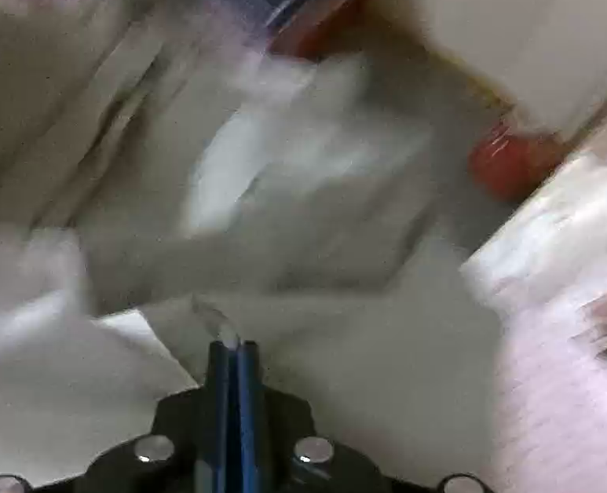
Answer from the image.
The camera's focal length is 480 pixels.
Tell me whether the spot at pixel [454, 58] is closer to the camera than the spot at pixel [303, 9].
no

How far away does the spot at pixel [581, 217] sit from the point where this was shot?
0.34 m

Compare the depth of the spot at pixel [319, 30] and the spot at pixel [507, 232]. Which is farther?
the spot at pixel [319, 30]

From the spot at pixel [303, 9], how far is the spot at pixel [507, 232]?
0.87 m

